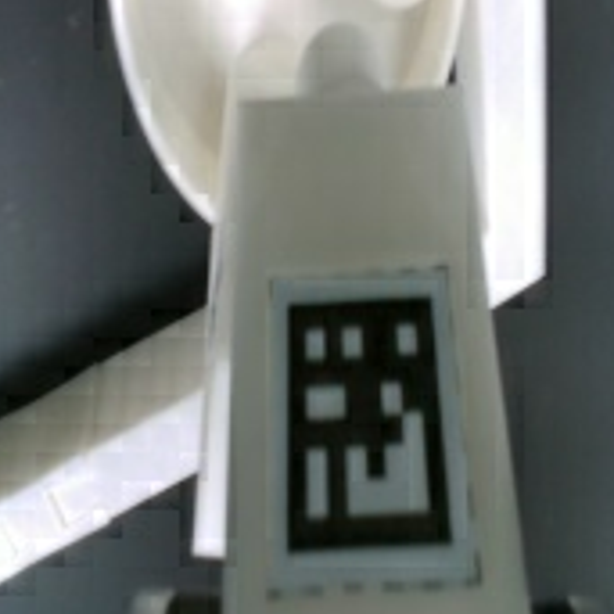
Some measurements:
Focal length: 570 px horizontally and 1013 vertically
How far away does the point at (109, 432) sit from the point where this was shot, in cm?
The camera is 21.2 cm from the point at (109, 432).
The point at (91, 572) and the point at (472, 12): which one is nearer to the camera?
The point at (472, 12) is closest.
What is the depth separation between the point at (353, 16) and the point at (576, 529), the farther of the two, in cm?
Depth difference is 11.6 cm.
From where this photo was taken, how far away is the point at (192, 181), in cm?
About 17.9 cm from the camera.
